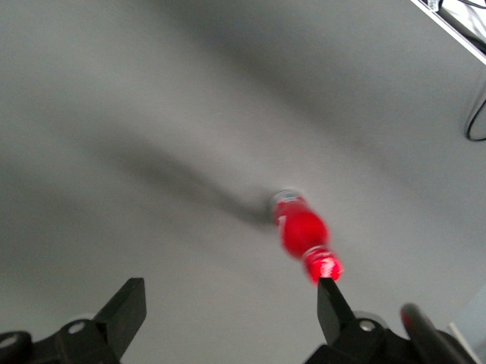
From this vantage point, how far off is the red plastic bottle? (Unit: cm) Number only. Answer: 27.4
